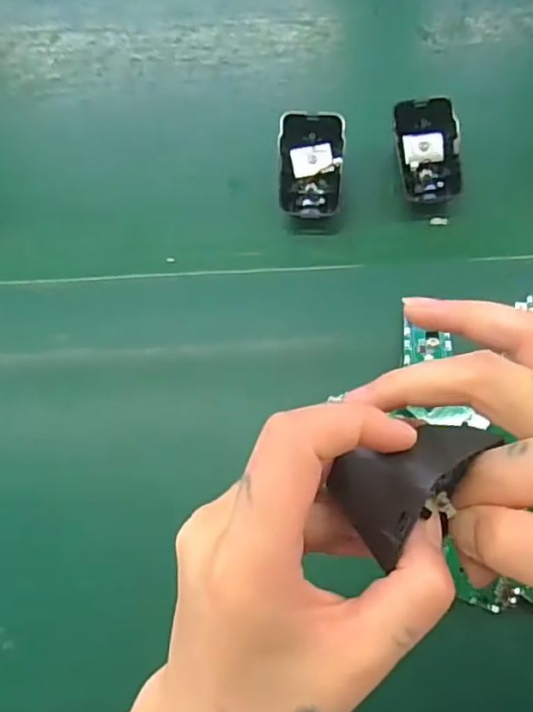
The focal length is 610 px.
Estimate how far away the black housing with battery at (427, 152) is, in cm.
43.1
